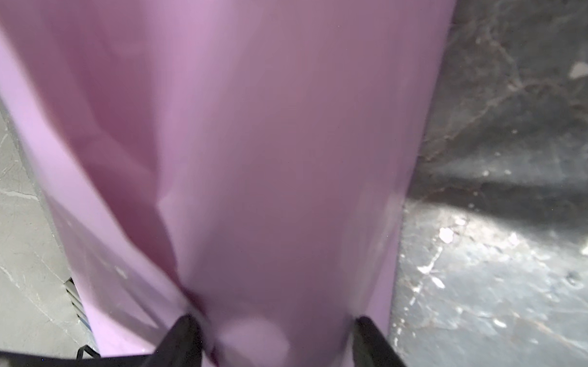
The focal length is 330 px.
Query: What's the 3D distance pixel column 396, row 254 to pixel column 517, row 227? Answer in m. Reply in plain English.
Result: As the crow flies, pixel column 396, row 254 to pixel column 517, row 227 is 0.044 meters.
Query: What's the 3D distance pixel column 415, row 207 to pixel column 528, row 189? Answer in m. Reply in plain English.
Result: As the crow flies, pixel column 415, row 207 to pixel column 528, row 189 is 0.034 meters.
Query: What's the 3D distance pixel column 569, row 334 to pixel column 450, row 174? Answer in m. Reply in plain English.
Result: As the crow flies, pixel column 569, row 334 to pixel column 450, row 174 is 0.056 meters.
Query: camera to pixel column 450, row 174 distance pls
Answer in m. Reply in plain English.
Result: The z-distance from the camera to pixel column 450, row 174 is 0.109 meters.
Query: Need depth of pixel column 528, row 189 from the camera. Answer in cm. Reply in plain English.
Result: From the lens, pixel column 528, row 189 is about 9.8 centimeters away.
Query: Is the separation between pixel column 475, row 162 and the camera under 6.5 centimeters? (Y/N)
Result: N
